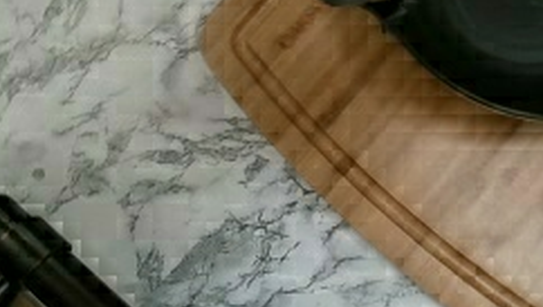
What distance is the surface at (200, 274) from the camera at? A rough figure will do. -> Estimated at 37 centimeters.
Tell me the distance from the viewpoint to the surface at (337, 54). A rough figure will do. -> Roughly 35 centimeters.
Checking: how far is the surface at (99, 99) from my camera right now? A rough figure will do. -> Somewhere near 39 centimeters.
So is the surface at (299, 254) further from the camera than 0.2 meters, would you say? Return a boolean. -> True
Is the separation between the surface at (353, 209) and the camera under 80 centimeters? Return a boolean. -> True
